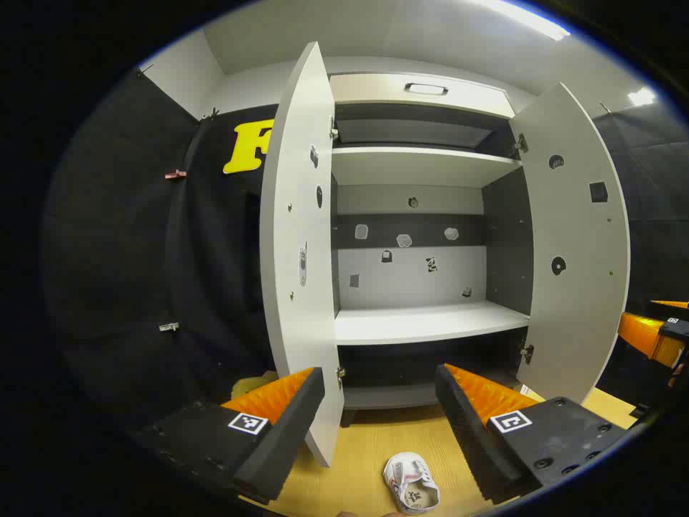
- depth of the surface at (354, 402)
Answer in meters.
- 0.424 m.
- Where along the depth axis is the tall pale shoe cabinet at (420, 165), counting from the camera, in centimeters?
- 52.3 cm.
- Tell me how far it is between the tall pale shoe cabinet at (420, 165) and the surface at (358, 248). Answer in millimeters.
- 334 mm.
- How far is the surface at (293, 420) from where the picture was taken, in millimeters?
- 87 mm.
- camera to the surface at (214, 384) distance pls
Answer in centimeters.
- 75.4 cm.
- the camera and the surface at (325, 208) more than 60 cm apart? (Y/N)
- N.
